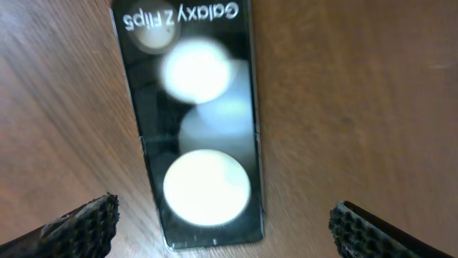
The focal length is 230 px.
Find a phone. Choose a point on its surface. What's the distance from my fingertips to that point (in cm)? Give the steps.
Where the fingertips would meet: at (227, 211), depth: about 9.5 cm
Phone: at (184, 39), depth: about 12.5 cm
Forward = object depth - fingertip depth = 12.5 - 9.5 = 3.0 cm
Right of the fingertips: about -2.3 cm
Down from the fingertips: about -8.2 cm
Distance = sqrt(forward^2 + right^2 + down^2) = sqrt(3.0^2 + (-2.3)^2 + (-8.2)^2) = 9.0 cm
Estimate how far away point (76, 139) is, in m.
0.147
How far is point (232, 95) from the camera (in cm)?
13.5
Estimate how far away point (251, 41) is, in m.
0.127
